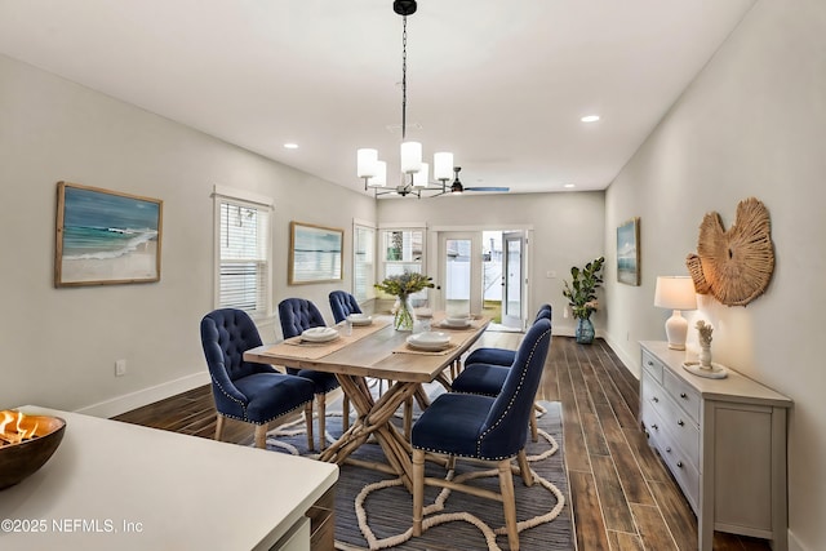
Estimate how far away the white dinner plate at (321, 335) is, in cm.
258.0
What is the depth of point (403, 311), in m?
3.094
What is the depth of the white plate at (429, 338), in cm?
243.2
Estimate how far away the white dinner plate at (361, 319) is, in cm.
326.5
